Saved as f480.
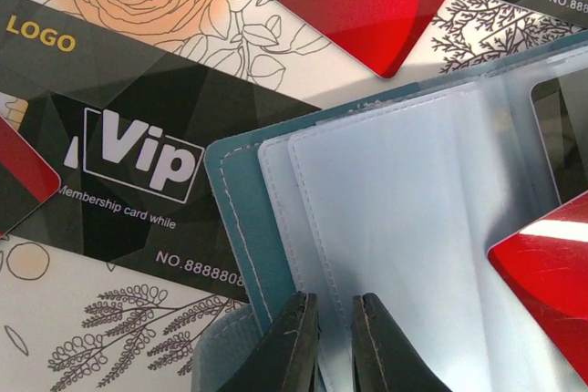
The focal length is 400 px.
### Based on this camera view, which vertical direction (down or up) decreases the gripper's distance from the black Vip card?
up

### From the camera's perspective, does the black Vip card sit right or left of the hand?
left

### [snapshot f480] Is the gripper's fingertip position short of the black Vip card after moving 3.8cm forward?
no

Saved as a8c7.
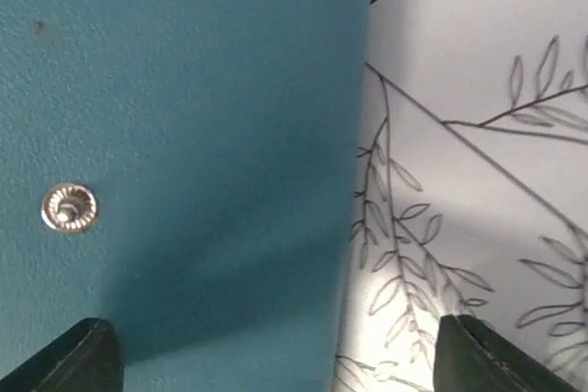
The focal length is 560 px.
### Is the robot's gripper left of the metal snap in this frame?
no

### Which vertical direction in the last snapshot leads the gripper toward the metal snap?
up

